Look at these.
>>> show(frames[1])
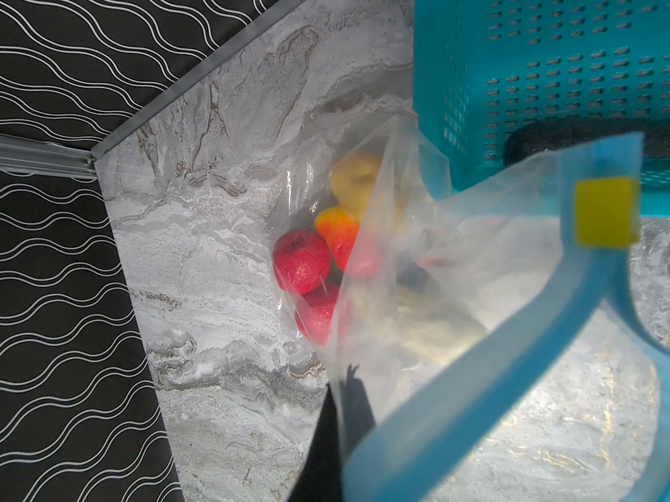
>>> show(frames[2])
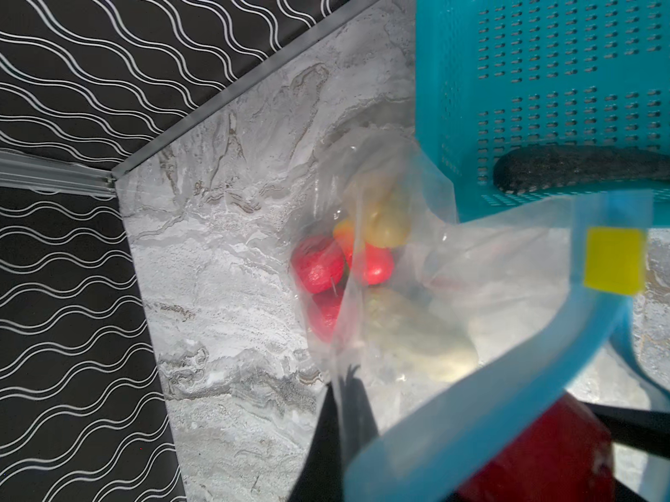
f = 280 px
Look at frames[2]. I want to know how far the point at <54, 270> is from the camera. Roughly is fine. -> 18 in
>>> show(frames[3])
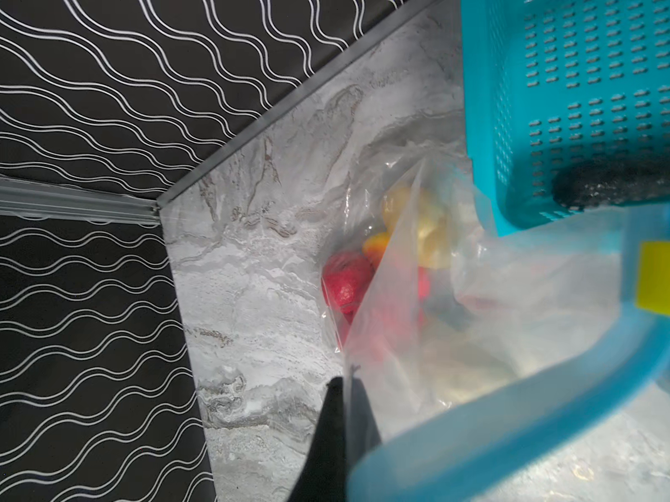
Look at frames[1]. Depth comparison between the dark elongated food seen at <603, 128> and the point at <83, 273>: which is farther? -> the point at <83, 273>
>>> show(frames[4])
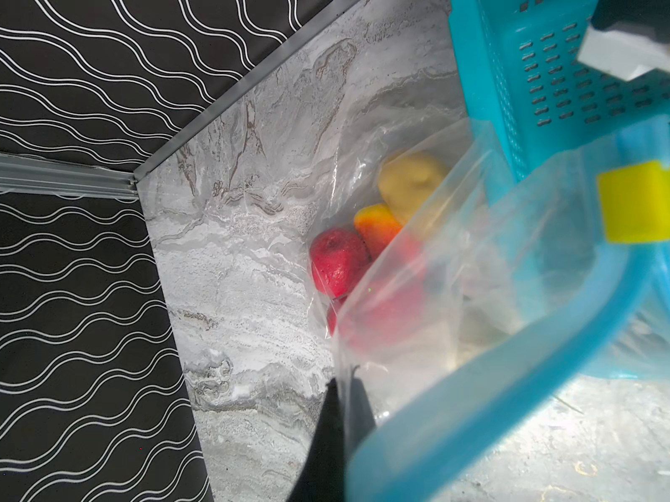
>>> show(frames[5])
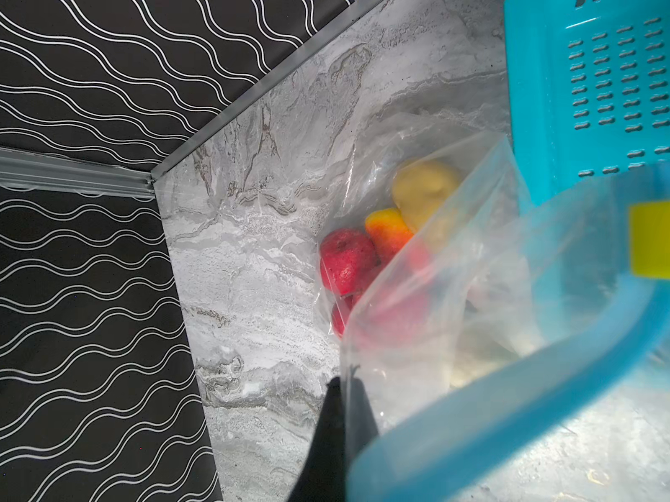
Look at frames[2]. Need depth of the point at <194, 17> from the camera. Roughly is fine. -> 13 in
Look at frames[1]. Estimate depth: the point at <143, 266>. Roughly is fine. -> 17 in
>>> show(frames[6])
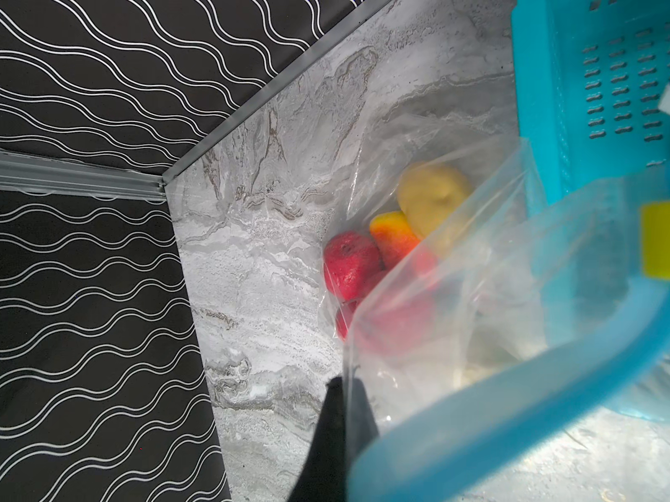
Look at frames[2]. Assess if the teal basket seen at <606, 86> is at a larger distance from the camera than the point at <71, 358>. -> no
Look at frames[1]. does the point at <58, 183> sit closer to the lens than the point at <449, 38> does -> no
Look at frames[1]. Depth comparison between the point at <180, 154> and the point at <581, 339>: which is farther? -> the point at <180, 154>
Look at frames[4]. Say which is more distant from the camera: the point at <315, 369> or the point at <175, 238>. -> the point at <175, 238>
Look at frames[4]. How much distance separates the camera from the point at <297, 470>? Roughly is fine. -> 14 in
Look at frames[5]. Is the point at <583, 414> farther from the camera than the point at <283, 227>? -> no
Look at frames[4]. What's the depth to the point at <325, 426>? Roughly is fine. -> 3 in
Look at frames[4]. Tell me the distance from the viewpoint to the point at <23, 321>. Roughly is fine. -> 15 in
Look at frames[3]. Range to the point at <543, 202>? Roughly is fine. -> 10 in
